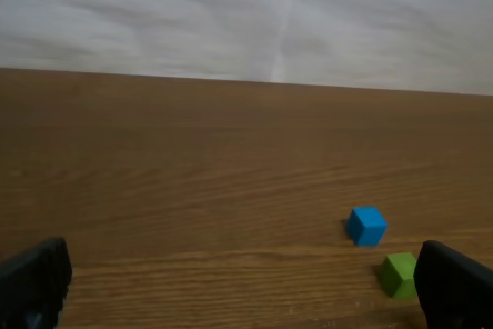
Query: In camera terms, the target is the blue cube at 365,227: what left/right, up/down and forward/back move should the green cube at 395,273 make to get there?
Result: left by 0.013 metres; up by 0.030 metres; forward by 0.038 metres
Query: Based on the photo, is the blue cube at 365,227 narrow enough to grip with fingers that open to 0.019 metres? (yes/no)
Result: no
